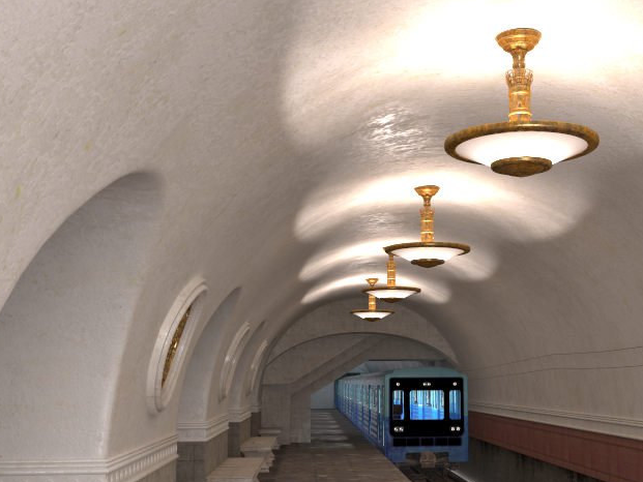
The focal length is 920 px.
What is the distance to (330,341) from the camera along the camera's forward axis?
84.4 feet

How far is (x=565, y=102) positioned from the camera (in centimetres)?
726

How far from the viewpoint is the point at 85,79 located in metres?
3.47

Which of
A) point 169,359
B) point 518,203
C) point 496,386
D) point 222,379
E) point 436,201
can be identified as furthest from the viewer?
point 496,386

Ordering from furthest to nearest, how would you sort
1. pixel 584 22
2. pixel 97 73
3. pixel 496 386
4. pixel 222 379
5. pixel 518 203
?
1. pixel 496 386
2. pixel 222 379
3. pixel 518 203
4. pixel 584 22
5. pixel 97 73

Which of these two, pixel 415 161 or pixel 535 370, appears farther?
pixel 535 370

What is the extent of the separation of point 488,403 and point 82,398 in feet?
53.8

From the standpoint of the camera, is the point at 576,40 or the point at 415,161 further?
the point at 415,161

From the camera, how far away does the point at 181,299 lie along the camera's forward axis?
24.9 feet

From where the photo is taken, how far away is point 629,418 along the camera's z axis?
38.8ft

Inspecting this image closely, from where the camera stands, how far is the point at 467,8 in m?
5.52

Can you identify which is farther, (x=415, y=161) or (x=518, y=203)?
(x=518, y=203)

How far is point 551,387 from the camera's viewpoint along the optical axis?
15.7 m

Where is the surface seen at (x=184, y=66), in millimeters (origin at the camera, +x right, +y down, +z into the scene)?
(-614, -789, 4239)

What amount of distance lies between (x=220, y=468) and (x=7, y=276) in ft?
33.6

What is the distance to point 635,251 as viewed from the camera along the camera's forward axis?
9.66 metres

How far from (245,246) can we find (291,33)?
15.0ft

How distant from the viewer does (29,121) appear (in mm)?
3260

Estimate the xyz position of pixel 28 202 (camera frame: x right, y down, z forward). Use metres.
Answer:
(-1.11, -0.15, 3.63)

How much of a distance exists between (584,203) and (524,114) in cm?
397

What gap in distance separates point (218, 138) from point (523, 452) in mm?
14021

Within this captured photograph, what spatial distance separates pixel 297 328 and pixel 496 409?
21.4 feet

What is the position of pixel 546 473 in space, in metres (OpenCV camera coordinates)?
(4.12, 4.27, 16.51)
